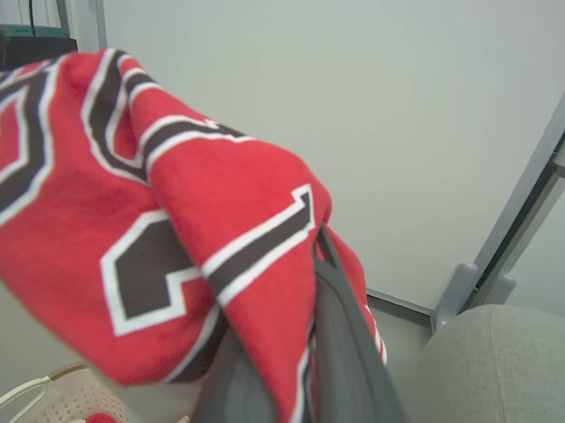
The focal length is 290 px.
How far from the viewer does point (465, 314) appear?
397 mm

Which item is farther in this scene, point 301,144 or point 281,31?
point 301,144

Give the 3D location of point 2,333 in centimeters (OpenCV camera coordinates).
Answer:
(-57.9, 25.2, 60.1)

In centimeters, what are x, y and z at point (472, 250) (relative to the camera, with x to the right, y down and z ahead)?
(40.7, 8.4, 58.8)

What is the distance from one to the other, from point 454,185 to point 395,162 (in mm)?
123

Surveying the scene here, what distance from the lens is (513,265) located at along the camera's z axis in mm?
569

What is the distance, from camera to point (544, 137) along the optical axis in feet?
1.494

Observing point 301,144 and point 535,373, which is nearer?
point 535,373

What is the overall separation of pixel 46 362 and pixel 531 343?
0.790m

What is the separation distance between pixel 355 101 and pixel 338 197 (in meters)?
0.211

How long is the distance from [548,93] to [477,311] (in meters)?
0.375

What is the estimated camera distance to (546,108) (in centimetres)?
43.8

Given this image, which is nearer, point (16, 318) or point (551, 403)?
point (551, 403)

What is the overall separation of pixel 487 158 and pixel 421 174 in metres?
0.118

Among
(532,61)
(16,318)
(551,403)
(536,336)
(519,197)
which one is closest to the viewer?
(551,403)

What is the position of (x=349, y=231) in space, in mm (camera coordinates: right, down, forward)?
(160, 47, 682)

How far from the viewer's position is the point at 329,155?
0.622 metres

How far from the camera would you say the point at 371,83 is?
0.529 m

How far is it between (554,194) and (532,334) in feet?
1.062

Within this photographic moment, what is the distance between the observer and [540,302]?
57.8cm

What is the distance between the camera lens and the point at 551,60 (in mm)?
409

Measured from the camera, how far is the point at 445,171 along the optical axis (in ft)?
1.783

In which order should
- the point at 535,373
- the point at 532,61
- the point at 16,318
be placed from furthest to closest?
the point at 16,318
the point at 532,61
the point at 535,373
